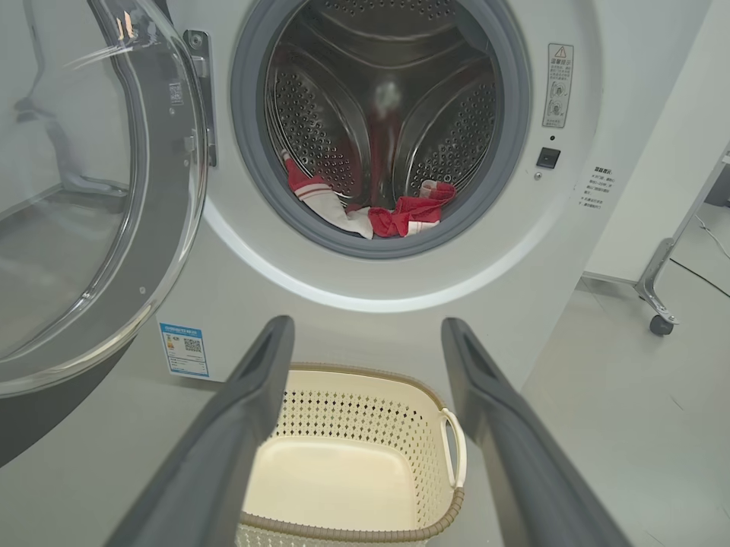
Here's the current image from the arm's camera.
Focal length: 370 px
Of pixel (588, 445) and pixel (541, 322), the one in front from the camera's view is pixel (541, 322).
The z-distance from the camera to pixel (313, 354) is 57.1cm.
Pixel (239, 210) lies at roughly 48.7cm from the camera.
Pixel (313, 354) and pixel (588, 445) are 54.0cm apart.
From the look of it, pixel (329, 391) is 55.3cm from the camera.
